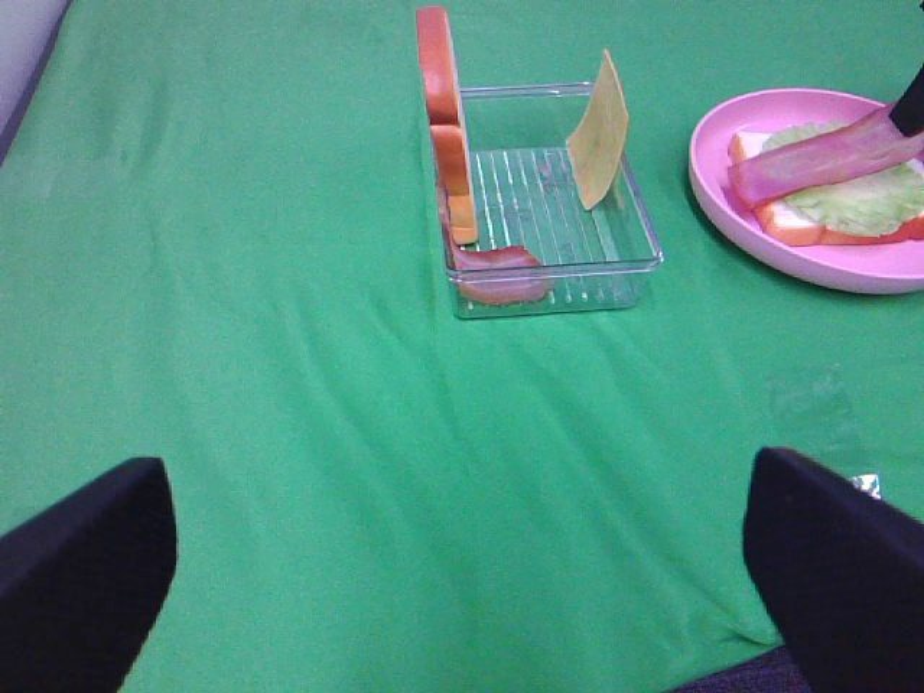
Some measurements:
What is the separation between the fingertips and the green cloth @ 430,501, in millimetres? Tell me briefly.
Around 268 mm, I'd say.
